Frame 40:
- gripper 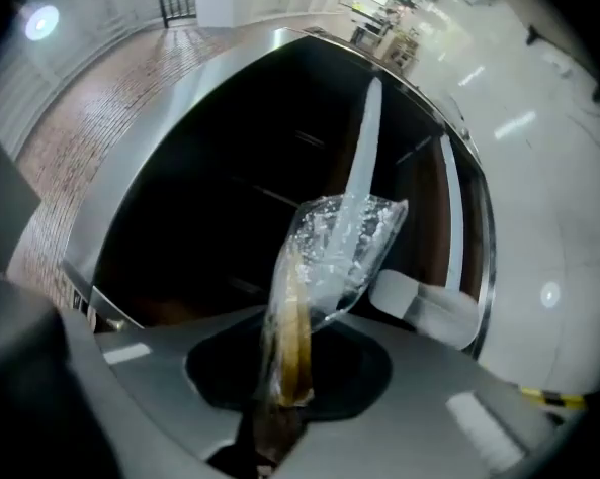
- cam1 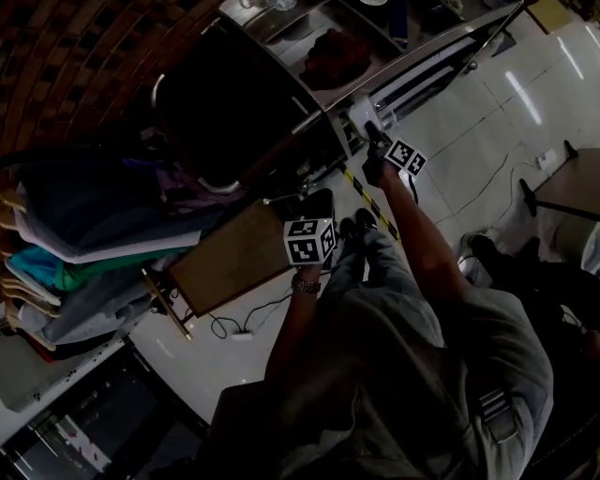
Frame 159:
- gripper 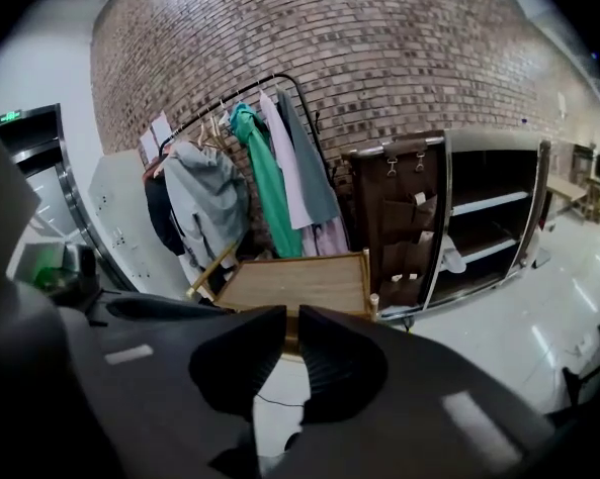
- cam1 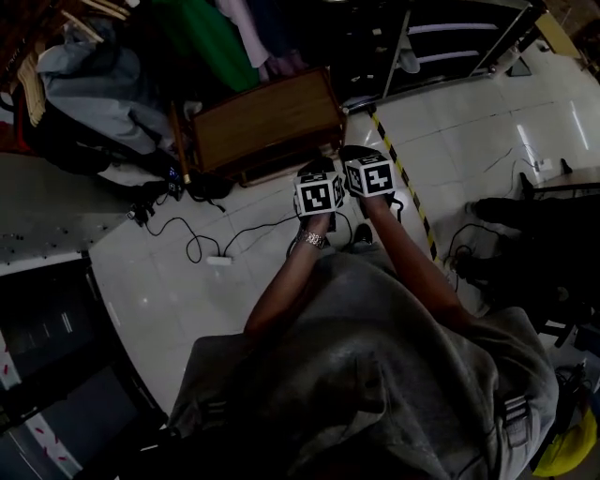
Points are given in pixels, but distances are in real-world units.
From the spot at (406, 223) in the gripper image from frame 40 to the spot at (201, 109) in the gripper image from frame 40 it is 57.5 cm.
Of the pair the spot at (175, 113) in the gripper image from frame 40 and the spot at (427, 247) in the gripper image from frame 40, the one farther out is the spot at (427, 247) in the gripper image from frame 40.
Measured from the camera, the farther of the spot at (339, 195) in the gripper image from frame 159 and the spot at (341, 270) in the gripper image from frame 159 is the spot at (339, 195) in the gripper image from frame 159.
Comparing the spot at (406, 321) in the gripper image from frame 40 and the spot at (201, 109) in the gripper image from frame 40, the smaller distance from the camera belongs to the spot at (201, 109) in the gripper image from frame 40.
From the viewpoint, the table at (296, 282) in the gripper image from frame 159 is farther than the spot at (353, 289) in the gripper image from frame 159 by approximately 11.1 cm.
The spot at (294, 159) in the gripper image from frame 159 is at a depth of 51.9 cm.
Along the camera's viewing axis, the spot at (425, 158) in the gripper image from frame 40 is 42.3 cm out.
